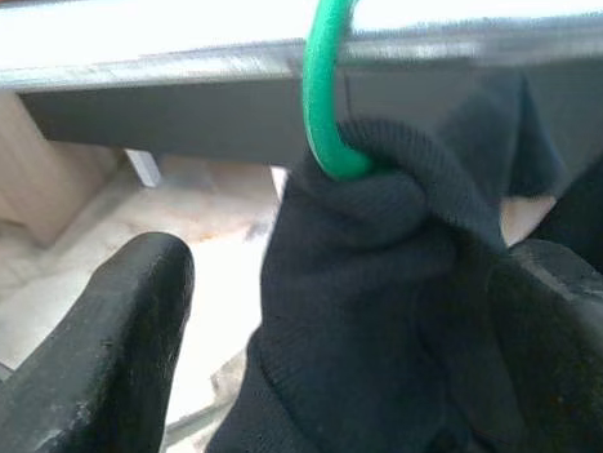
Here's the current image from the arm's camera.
**Question:** i need the depth for the spot at (156, 288)
**Answer:** approximately 81 millimetres

**Question:** Along the viewing direction, how far away is the spot at (508, 292)?
**Answer:** approximately 89 millimetres

**Question:** Depth reading at the spot at (63, 381)?
**Answer:** approximately 58 millimetres

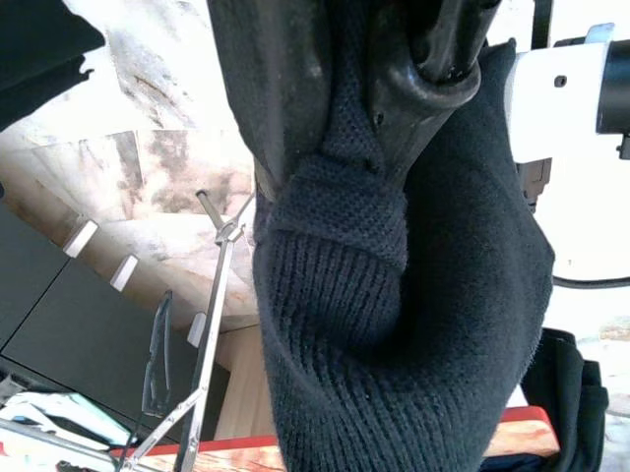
**Question:** i need the depth for the bunched knit fabric seen at (394, 325)
**Answer:** approximately 64 millimetres

**Question:** Along the viewing direction, how far away is the spot at (589, 62)?
**Answer:** approximately 186 millimetres

**Question:** Depth reading at the spot at (473, 207)?
**Answer:** approximately 87 millimetres

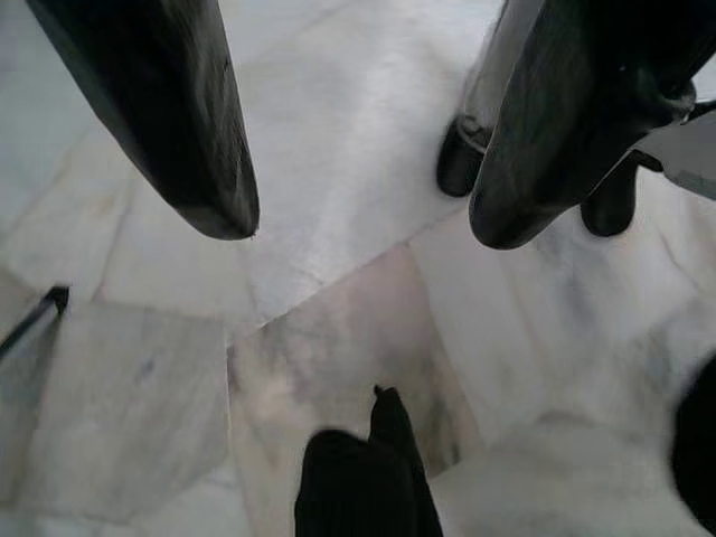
**Question:** i need the depth for the marble floor seen at (337, 134)
**Answer:** approximately 599 millimetres

**Question:** Along the viewing direction, how far away is the spot at (267, 54)?
**Answer:** approximately 596 millimetres

**Question:** Depth reading at the spot at (679, 214)?
**Answer:** approximately 607 millimetres

